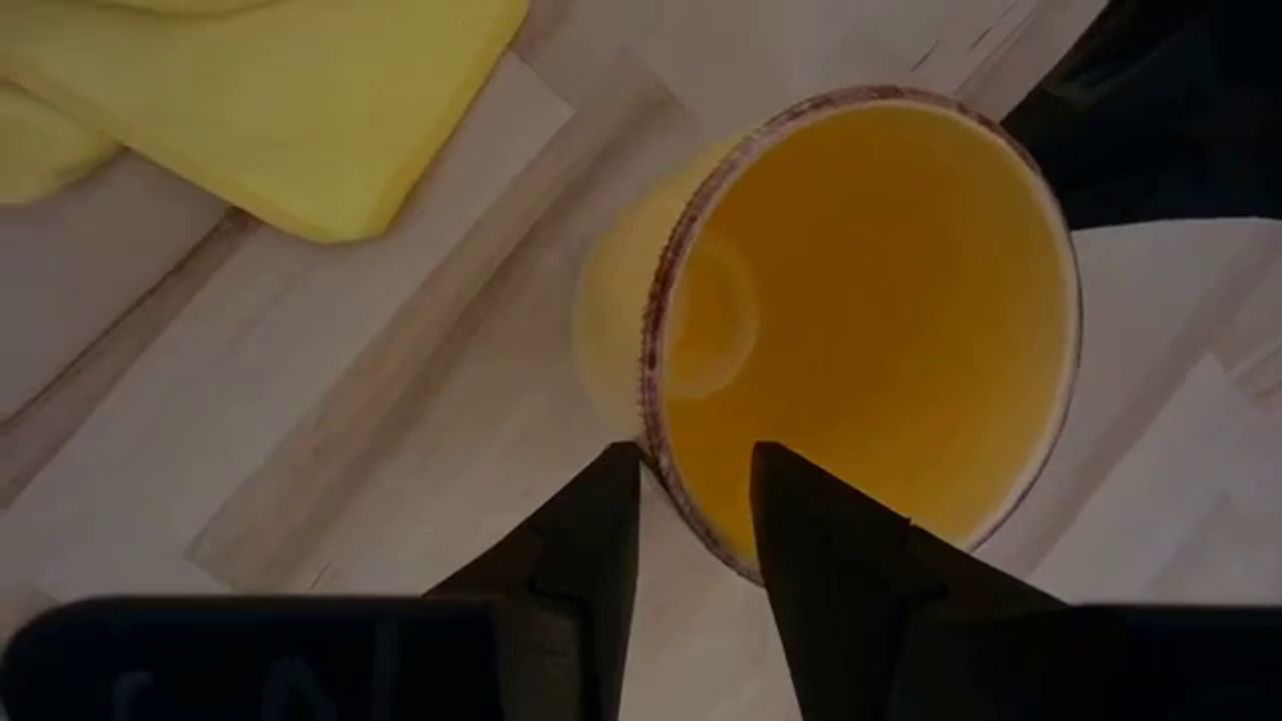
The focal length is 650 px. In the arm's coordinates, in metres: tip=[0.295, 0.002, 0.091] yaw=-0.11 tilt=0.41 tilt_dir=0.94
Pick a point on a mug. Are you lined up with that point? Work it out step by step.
Mug: pixel (830, 297)
Where the gripper would land: (614, 431)
Gap right in the image: about 0.045 m
Gap up in the image: about 0.036 m
Image right, in the arm's axes = (cos(yaw), sin(yaw)) = (cos(-0.11), sin(-0.11)) = (0.994, -0.110)
Image up, in the arm's axes = (-sin(yaw), cos(yaw)) = (0.110, 0.994)
Move = gap right * image right + gap up * image up = 0.045 * (0.994, -0.110) + 0.036 * (0.110, 0.994) = (0.049, 0.031) m
Goal = tip + move = (0.295, 0.002) + (0.049, 0.031) = (0.344, 0.033) m
Length of the move = sqrt(0.049^2 + 0.031^2) = 0.058 m
Lined up (within 0.02 m)? 0.058 >= 0.02, so no
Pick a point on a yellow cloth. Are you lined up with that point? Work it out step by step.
Yellow cloth: pixel (295, 99)
Where the gripper would land: (614, 431)
Gap right in the image: about -0.088 m
Gap up in the image: about 0.091 m
Image right, in the arm's axes = (cos(yaw), sin(yaw)) = (cos(-0.11), sin(-0.11)) = (0.994, -0.110)
Image up, in the arm's axes = (-sin(yaw), cos(yaw)) = (0.110, 0.994)
Move = gap right * image right + gap up * image up = -0.088 * (0.994, -0.110) + 0.091 * (0.110, 0.994) = (-0.077, 0.100) m
Goal = tip + move = (0.295, 0.002) + (-0.077, 0.100) = (0.218, 0.102) m
Length of the move = sqrt((-0.077)^2 + 0.100^2) = 0.126 m
Lined up (within 0.02 m)? 0.126 >= 0.02, so no
